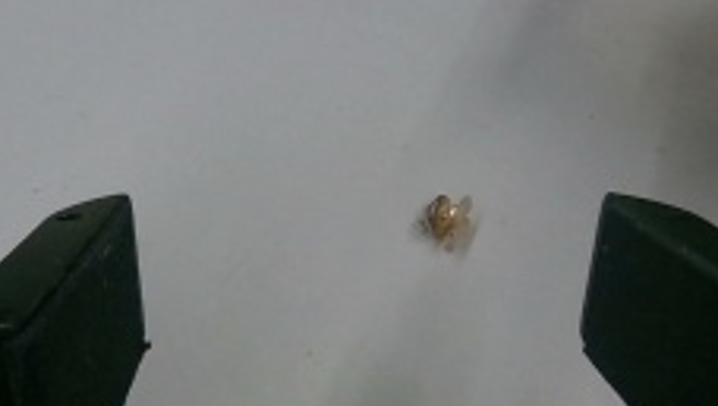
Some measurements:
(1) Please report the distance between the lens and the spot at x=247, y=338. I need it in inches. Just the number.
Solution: 6.5
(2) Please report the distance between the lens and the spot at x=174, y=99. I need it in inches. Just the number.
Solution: 8.5
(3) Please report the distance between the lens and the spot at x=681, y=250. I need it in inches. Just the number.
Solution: 3.6
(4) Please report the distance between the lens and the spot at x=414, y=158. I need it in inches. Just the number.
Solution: 8.2
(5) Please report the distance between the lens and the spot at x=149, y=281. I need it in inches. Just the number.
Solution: 6.8
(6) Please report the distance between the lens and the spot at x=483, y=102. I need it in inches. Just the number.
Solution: 9.0
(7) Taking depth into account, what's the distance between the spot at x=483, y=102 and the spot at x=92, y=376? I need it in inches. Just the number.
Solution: 6.7
